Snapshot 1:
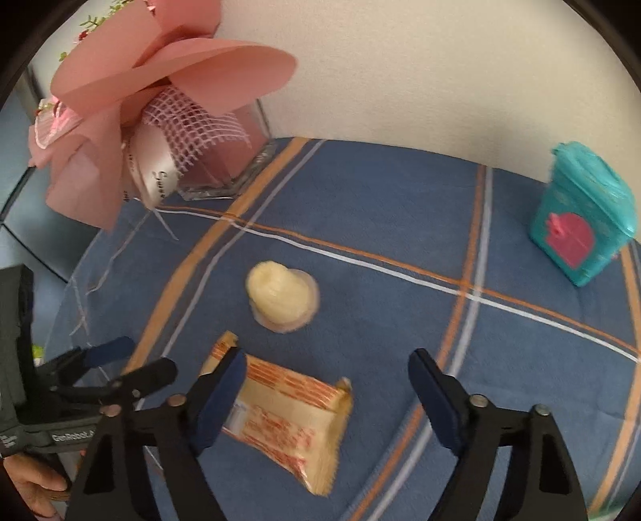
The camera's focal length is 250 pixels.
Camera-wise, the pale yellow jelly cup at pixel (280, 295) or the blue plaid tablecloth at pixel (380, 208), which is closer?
Pretty sure it's the pale yellow jelly cup.

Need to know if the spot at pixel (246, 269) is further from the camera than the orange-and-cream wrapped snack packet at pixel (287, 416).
yes

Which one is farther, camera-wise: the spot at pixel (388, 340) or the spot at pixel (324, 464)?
The farther one is the spot at pixel (388, 340).

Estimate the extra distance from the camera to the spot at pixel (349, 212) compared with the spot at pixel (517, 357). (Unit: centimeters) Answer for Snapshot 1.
The spot at pixel (349, 212) sits 9cm further back.

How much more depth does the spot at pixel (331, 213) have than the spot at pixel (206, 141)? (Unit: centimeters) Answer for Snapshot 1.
The gap is 6cm.

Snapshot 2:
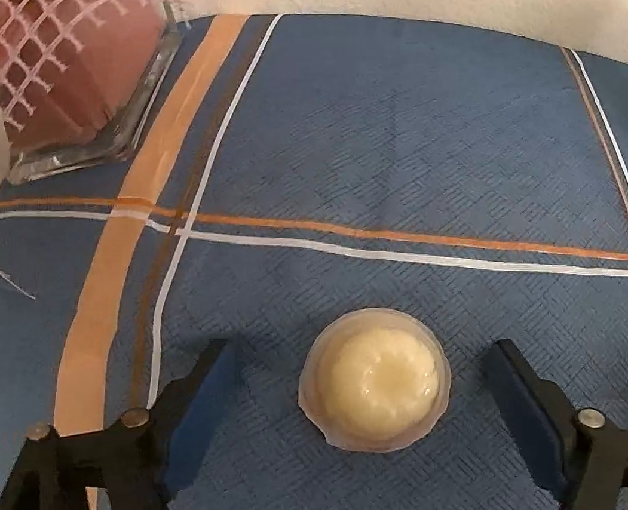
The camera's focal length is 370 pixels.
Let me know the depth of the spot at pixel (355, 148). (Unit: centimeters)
The camera is 15cm from the spot at pixel (355, 148).

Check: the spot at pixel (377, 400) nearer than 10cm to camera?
yes

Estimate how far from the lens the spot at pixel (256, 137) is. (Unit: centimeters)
16cm or so.

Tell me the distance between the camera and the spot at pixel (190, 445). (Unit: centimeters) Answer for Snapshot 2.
Close to 8cm.

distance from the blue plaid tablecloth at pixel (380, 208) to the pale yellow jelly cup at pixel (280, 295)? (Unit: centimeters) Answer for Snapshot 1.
It's about 11cm.

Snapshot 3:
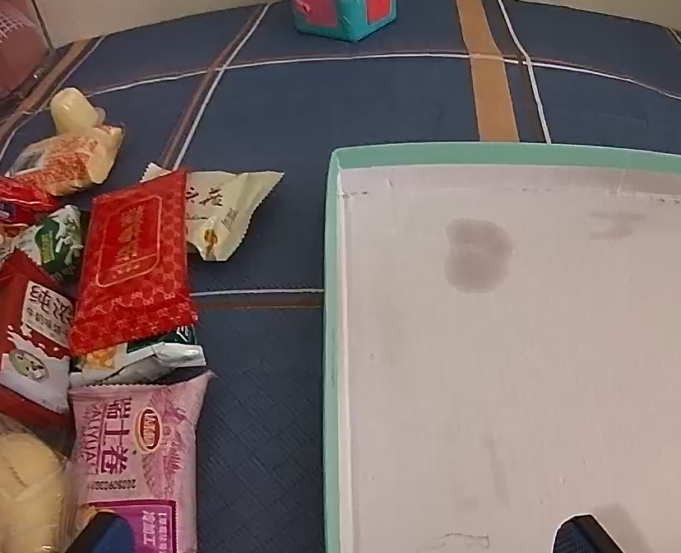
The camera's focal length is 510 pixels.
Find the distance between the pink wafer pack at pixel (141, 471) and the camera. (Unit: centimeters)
16cm from the camera.

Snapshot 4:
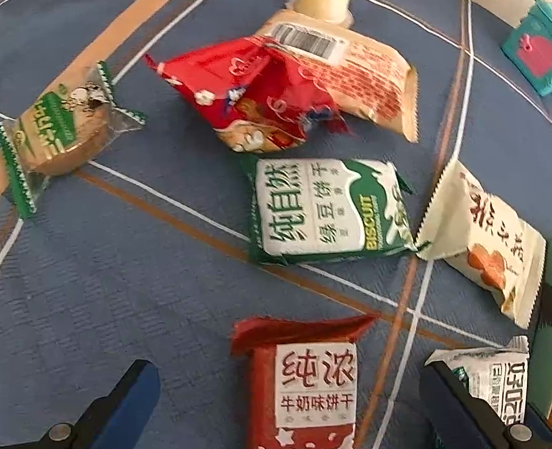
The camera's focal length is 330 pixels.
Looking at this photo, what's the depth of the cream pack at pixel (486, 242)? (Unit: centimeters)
The camera is 14cm from the cream pack at pixel (486, 242).

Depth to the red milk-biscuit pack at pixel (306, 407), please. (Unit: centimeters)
About 10cm.

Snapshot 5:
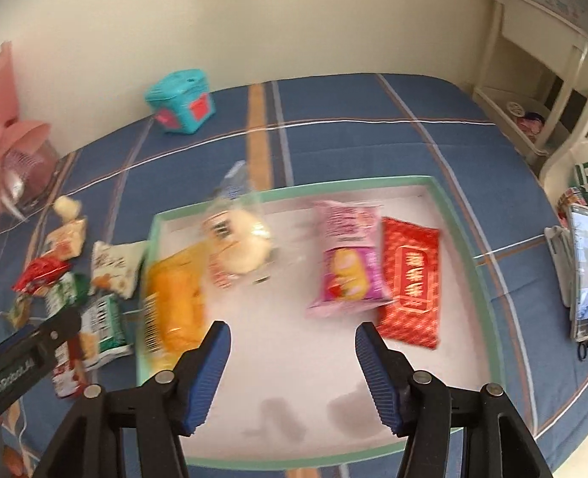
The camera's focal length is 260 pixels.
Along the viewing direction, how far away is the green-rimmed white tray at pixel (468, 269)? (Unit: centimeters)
The camera is 20cm from the green-rimmed white tray at pixel (468, 269).

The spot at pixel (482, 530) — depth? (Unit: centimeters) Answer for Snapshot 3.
Roughly 16cm from the viewpoint.

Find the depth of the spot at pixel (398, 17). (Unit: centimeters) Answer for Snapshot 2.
It's roughly 19cm from the lens.

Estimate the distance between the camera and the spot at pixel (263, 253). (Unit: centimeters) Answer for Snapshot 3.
Close to 26cm.

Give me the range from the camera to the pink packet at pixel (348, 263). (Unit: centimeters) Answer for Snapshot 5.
19cm.

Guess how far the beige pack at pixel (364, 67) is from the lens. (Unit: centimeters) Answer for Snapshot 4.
It's 15cm away.

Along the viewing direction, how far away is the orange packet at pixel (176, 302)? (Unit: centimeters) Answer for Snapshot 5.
It's about 18cm away.

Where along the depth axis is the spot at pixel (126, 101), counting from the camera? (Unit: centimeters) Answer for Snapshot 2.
17cm or so.

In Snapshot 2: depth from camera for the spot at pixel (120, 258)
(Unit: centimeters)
Roughly 14cm from the viewpoint.

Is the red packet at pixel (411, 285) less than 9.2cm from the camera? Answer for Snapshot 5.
no

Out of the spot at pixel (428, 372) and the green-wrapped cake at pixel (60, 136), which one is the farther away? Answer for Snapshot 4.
That would be the green-wrapped cake at pixel (60, 136).

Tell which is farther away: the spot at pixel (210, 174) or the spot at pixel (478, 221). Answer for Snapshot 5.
The spot at pixel (210, 174) is more distant.

